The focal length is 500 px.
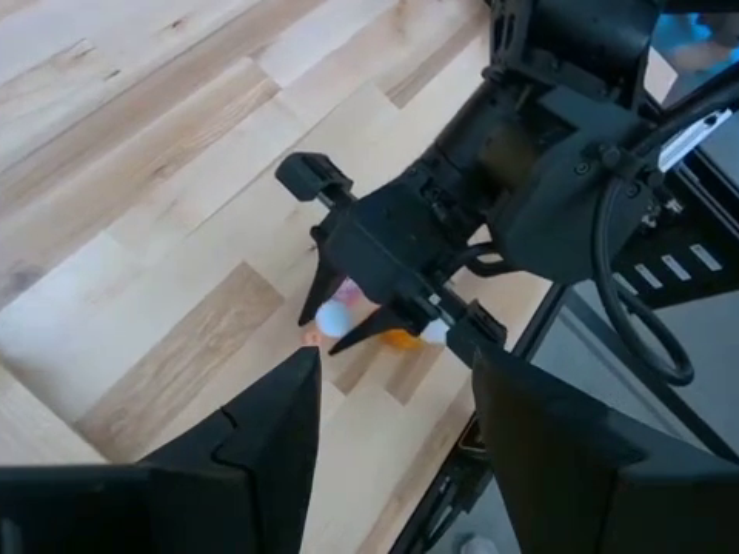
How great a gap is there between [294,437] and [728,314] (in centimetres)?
225.8

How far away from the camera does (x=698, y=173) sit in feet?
2.06

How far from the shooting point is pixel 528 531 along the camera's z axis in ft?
0.27

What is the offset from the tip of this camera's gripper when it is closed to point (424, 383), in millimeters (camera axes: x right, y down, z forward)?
(40, 71, 314)

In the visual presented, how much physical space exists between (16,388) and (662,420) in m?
1.78

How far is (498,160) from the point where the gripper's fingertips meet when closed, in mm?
157

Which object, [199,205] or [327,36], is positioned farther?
[327,36]

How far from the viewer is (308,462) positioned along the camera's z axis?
0.09 metres

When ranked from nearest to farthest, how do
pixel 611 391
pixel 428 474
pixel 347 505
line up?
pixel 347 505
pixel 428 474
pixel 611 391

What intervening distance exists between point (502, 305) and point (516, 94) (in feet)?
0.85

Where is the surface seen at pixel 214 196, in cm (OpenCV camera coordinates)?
(-12.5, -6.5, 40.0)

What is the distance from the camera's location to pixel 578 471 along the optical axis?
6.6 cm

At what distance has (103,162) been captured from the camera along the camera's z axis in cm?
37.3

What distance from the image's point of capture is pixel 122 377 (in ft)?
1.10

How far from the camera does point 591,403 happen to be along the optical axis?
78 mm

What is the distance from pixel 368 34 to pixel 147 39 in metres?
0.22

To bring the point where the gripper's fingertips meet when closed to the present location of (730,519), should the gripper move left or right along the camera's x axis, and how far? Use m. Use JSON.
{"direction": "right", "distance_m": 0.025}

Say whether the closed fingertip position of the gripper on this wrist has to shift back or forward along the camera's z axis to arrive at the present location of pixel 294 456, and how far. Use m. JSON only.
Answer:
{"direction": "back", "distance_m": 0.032}

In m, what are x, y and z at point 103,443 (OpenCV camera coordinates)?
(-0.176, 0.111, 0.321)

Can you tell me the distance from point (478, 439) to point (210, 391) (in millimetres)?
210

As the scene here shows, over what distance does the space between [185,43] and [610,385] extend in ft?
5.06

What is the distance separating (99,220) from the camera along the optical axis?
1.181 feet

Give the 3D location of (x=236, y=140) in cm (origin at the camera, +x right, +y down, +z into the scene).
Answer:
(-11.4, -11.6, 42.1)

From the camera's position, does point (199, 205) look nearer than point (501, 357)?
No

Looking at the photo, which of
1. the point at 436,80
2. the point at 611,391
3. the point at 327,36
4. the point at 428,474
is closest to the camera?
the point at 428,474

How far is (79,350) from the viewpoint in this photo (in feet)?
1.09
